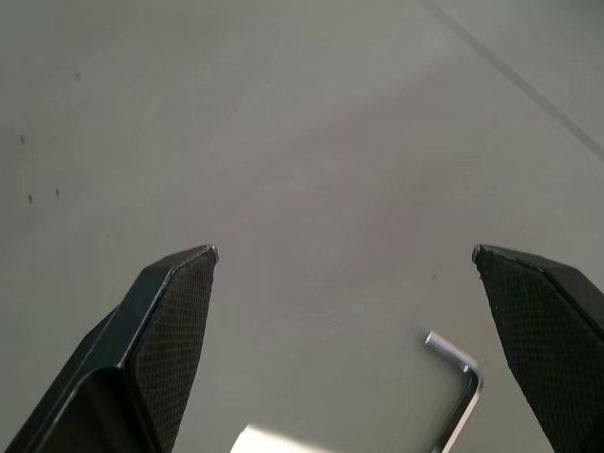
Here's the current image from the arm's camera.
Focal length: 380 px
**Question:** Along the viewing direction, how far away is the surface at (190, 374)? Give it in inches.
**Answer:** Looks like 3.1 in.

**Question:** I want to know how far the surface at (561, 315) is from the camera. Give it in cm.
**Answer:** Around 6.9 cm.

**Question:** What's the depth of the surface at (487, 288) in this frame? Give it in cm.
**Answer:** Roughly 9.8 cm.

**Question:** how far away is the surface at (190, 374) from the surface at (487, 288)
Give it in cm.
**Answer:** I get 7.6 cm.

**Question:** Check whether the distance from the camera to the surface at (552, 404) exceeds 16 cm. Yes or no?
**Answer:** no

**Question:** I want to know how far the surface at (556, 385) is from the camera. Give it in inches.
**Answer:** Estimated at 2.7 in.

